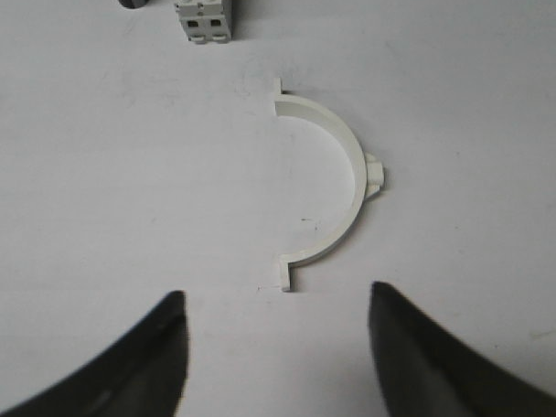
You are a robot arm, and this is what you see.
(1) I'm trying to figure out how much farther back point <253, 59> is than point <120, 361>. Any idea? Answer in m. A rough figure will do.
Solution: Estimated 0.27 meters.
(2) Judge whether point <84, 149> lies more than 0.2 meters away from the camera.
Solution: yes
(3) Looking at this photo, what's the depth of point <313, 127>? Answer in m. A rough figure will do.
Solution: Maybe 0.33 meters.
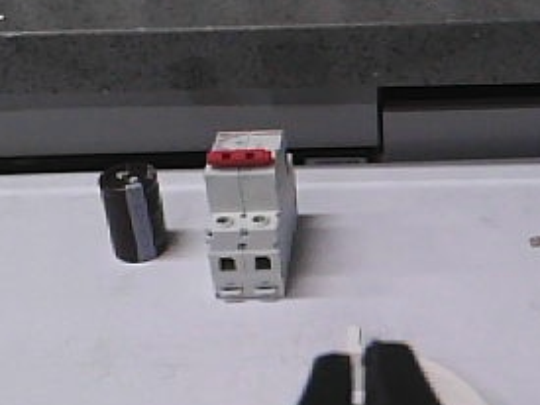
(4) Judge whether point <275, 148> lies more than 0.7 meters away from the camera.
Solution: no
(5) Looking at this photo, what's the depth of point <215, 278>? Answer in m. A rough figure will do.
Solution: Maybe 0.48 meters.
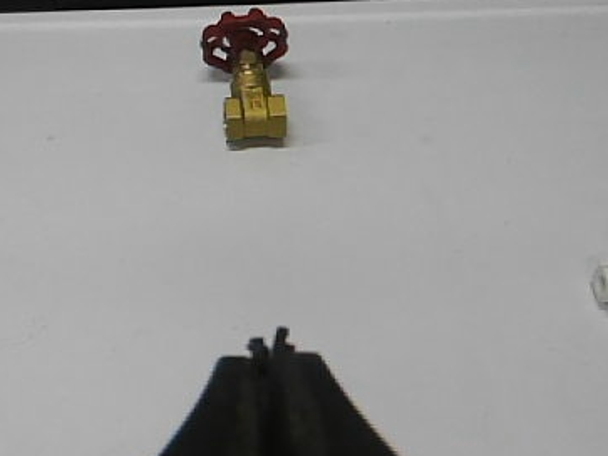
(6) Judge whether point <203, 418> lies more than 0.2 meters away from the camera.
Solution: no
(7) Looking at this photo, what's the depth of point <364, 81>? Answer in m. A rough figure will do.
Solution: Maybe 0.50 meters.
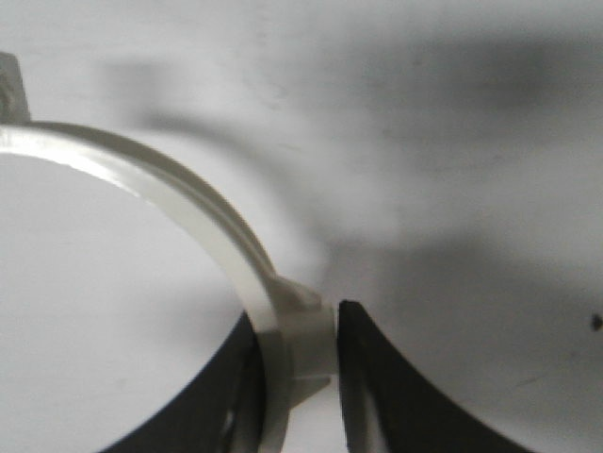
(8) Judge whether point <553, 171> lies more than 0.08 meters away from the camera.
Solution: yes
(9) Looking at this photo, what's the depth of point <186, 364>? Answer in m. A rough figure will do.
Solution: Maybe 0.16 meters.
